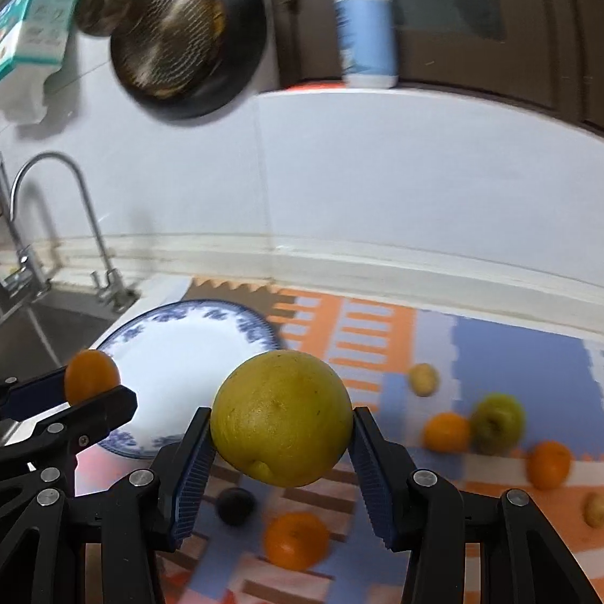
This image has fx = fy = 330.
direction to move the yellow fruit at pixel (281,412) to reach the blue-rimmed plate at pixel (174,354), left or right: left
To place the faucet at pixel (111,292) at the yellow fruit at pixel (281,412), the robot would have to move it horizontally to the right in the image.
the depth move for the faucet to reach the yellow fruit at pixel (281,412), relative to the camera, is closer
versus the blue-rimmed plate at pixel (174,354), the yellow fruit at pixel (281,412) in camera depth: closer
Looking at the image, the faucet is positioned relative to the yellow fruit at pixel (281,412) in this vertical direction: up.
